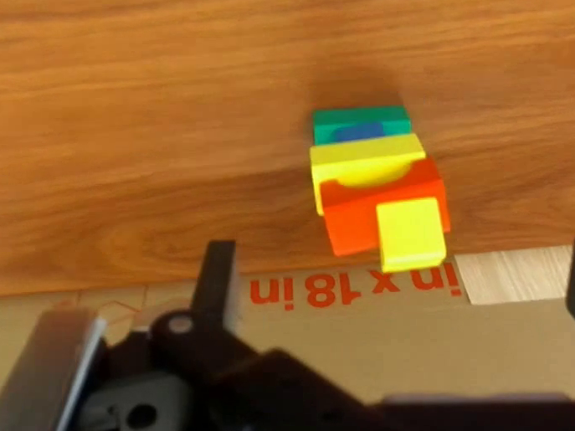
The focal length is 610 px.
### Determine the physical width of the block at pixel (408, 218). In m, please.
0.032

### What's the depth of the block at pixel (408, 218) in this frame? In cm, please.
31.4

